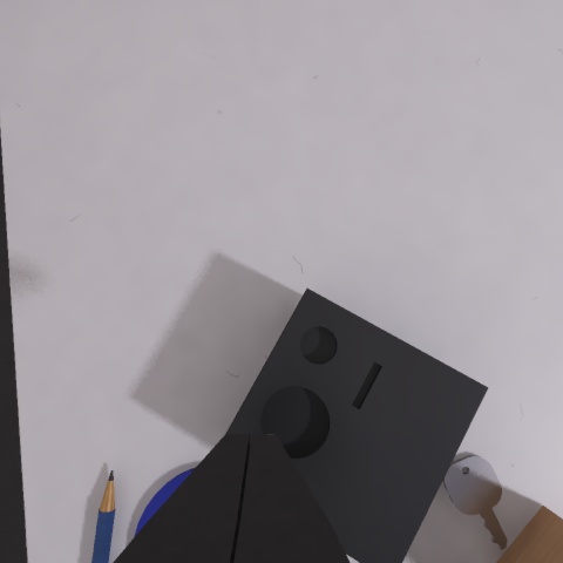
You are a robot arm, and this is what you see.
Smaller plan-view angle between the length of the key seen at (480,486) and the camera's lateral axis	66 degrees
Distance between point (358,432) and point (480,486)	87 mm
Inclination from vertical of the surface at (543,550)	0 degrees
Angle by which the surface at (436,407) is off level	0 degrees
